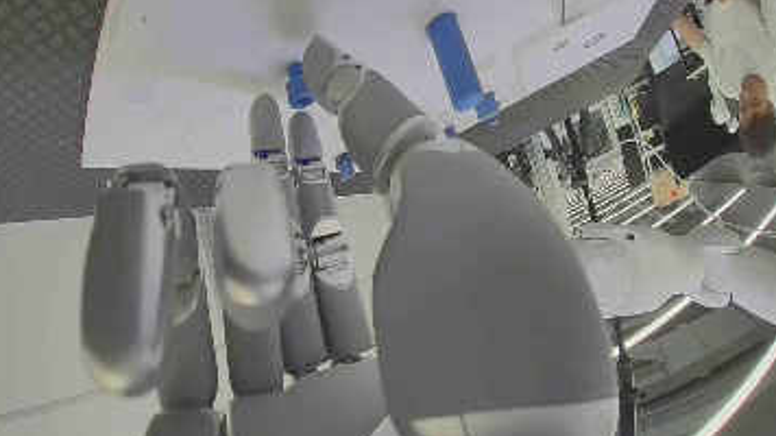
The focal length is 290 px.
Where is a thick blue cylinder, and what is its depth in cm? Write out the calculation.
Location: (445, 35)
Edge pixels: (439, 17), (471, 107)
Apparent size = sqrt((471 - 439)^2 + (107 - 17)^2) = 96 px
Real size ≈ 4.1 cm
Depth = focal length * real size / apparent size = 290 * 4.1 / 96 = 12.4 cm
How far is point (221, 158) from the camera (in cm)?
21.7
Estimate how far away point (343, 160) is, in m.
0.302
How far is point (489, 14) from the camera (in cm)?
15.9
